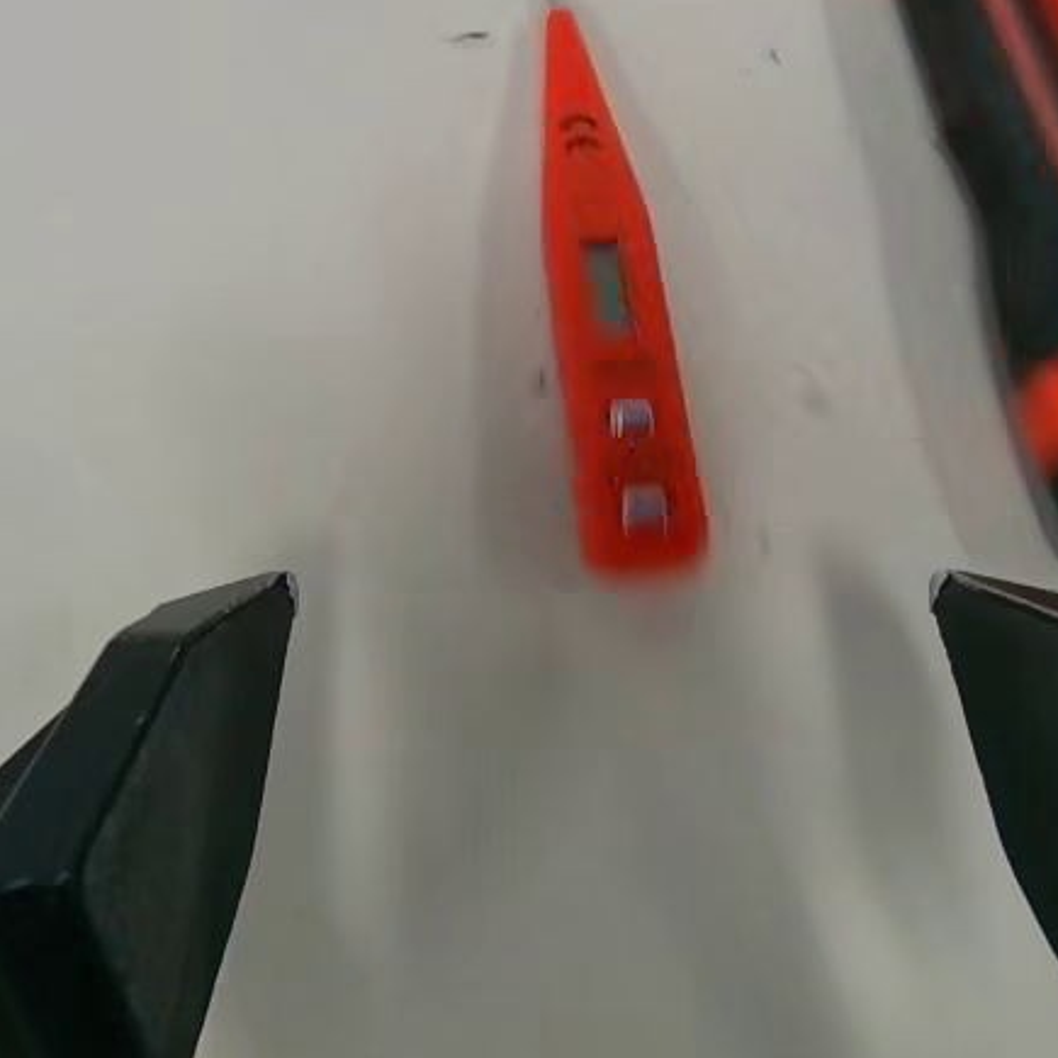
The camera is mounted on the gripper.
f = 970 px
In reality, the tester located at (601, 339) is 1.6 cm wide.
